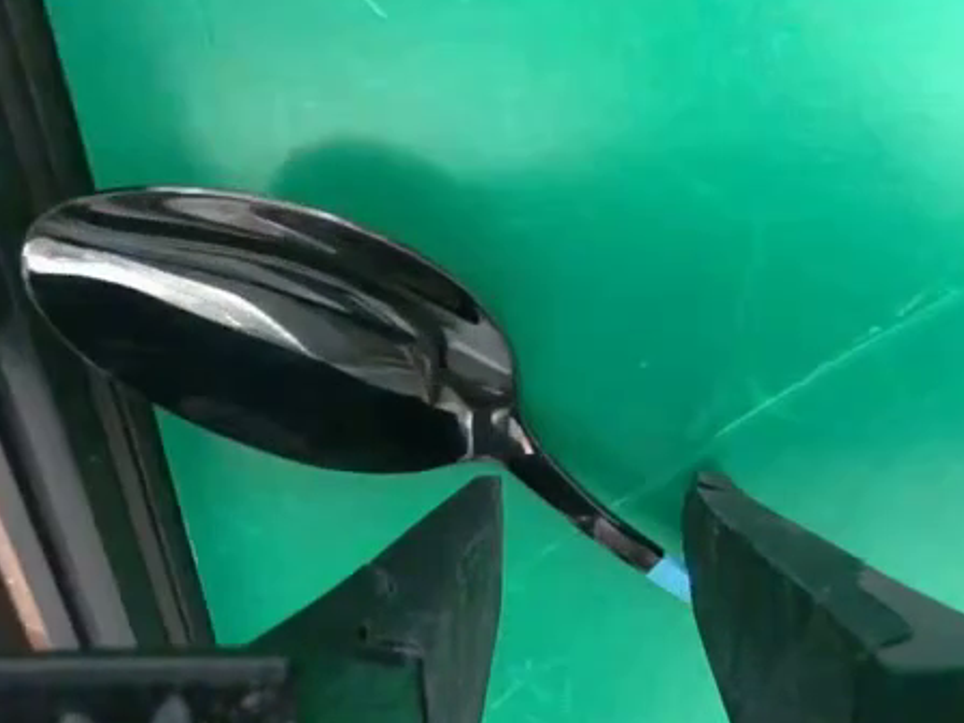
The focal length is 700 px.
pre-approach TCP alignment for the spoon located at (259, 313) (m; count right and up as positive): -0.046, +0.033
